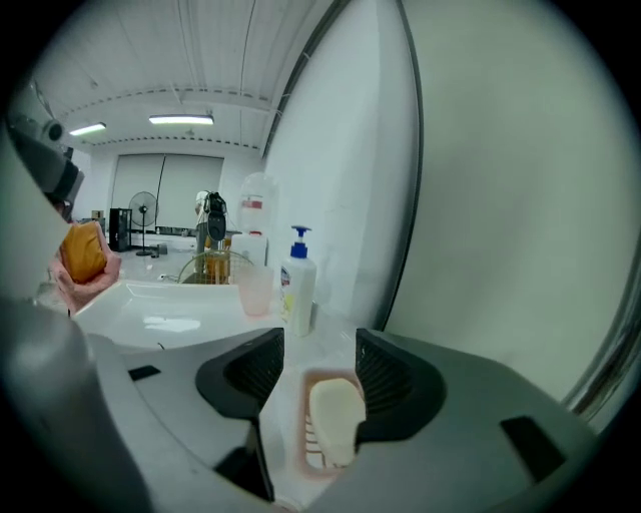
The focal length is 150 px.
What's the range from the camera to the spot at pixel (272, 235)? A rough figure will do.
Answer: The spot at pixel (272, 235) sits about 108 centimetres away.
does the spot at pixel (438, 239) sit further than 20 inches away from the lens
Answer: no
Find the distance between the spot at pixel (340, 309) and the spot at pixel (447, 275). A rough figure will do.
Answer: About 22 centimetres, straight-line.
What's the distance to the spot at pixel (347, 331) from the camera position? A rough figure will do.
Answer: I'd say 25 centimetres.
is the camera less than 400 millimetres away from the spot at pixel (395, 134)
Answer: yes
